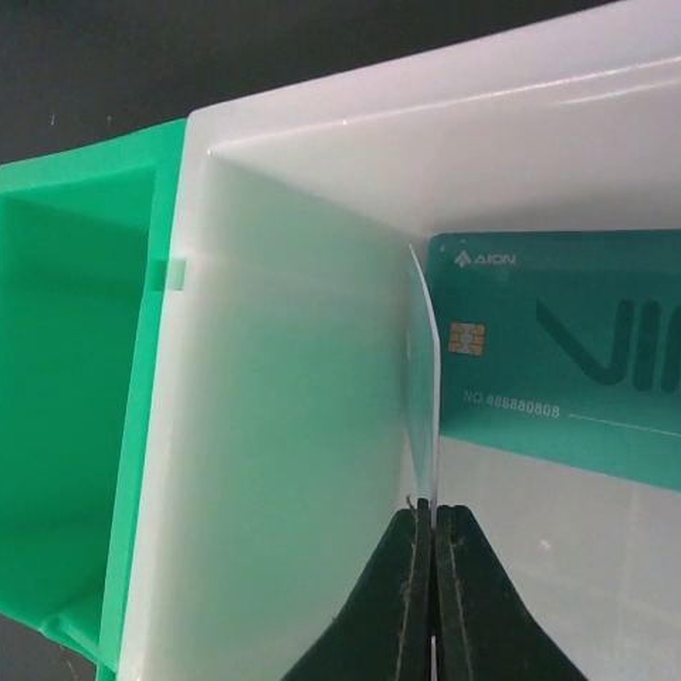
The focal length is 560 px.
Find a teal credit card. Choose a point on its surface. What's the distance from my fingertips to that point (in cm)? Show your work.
Where the fingertips would meet: pixel (433, 535), depth ≈ 9.6 cm
Teal credit card: pixel (616, 353), depth ≈ 12.7 cm
Ahead = object depth - fingertip depth = 12.7 - 9.6 = 3.1 cm
Right of the fingertips ≈ 4.3 cm
Down from the fingertips ≈ -3.1 cm
Straight-line distance = sqrt(ahead^2 + right^2 + down^2) = sqrt(3.1^2 + 4.3^2 + (-3.1)^2) = 6.1 cm
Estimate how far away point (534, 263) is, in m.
0.141
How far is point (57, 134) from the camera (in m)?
0.363
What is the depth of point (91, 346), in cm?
21.0
